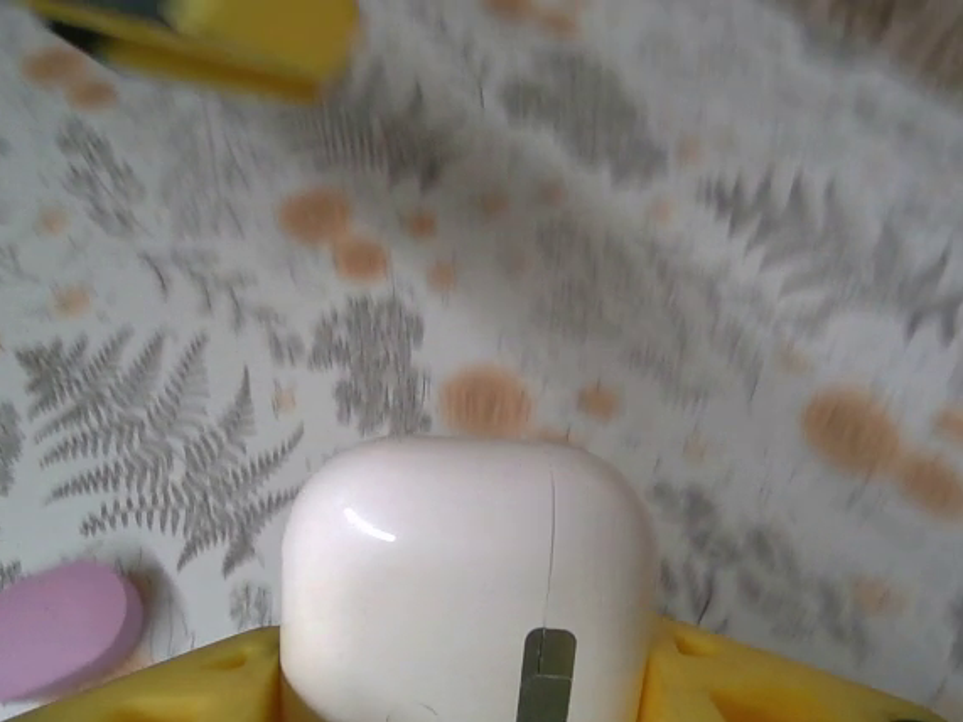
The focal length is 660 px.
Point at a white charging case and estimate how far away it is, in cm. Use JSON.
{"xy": [468, 581], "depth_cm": 6.9}
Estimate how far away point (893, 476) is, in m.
0.299
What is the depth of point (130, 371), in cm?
31.0
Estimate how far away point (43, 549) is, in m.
0.268
